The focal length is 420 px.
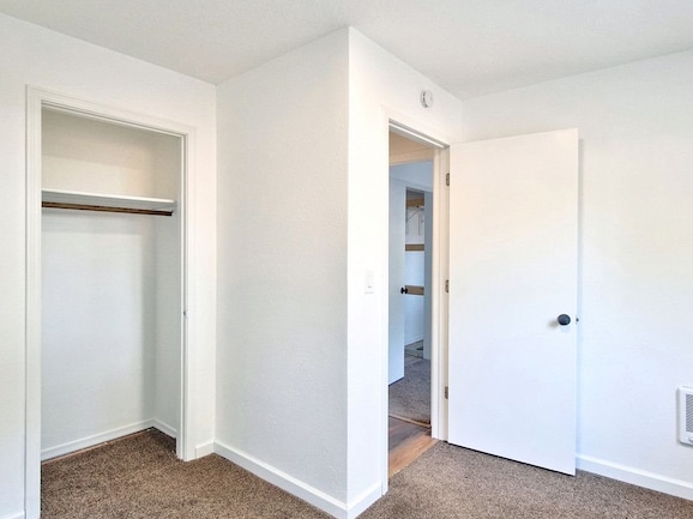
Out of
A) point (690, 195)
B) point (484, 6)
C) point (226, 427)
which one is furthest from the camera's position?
point (226, 427)

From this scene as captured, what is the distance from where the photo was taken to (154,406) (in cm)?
326

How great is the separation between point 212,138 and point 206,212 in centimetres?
50

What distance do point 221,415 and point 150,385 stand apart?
79cm

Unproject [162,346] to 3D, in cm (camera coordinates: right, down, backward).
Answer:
(-138, 65, -317)

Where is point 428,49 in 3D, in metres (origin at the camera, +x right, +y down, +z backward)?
(0.45, -1.16, -2.33)

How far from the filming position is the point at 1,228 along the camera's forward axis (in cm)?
199

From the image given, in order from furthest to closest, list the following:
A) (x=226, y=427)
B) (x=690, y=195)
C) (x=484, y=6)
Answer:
(x=226, y=427) → (x=690, y=195) → (x=484, y=6)

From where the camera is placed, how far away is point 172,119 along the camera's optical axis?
2.61 meters

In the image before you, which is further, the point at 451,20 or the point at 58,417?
the point at 58,417

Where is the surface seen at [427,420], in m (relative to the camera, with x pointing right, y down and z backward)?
(0.65, 1.29, -3.43)

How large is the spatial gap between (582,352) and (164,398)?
114 inches

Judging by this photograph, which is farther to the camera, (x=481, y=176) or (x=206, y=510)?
(x=481, y=176)

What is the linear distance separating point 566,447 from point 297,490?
161 cm

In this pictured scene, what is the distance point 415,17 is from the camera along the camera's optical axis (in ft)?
6.57

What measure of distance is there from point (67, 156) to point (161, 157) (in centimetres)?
58

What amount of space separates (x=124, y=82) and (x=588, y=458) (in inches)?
140

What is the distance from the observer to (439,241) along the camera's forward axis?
121 inches

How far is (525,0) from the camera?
187 cm

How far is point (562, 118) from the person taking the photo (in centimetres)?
272

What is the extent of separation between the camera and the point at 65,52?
217 centimetres

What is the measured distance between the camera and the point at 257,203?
2.56 m

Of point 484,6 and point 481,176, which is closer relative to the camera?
point 484,6
